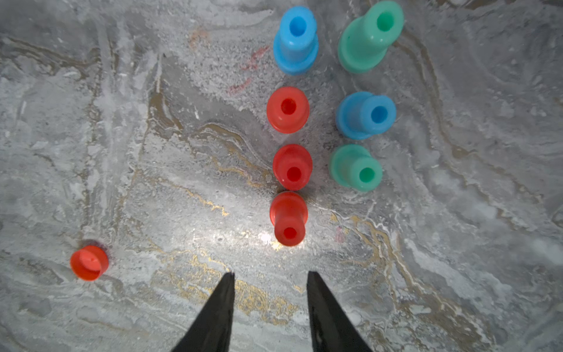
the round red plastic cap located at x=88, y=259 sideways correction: left by 15.4 centimeters
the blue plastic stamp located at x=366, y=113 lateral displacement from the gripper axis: right by 4.4 centimeters
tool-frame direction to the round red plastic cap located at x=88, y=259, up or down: down
